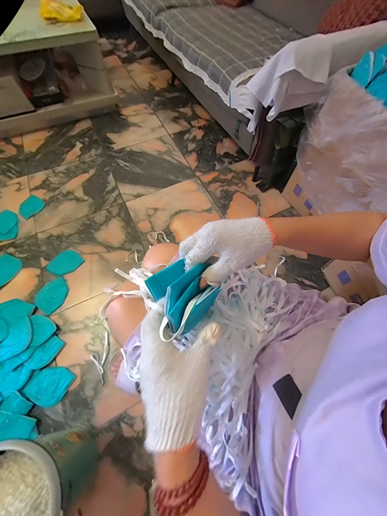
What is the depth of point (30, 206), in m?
1.03
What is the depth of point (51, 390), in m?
0.69
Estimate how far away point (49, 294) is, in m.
0.84
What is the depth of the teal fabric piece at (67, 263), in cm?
90.2
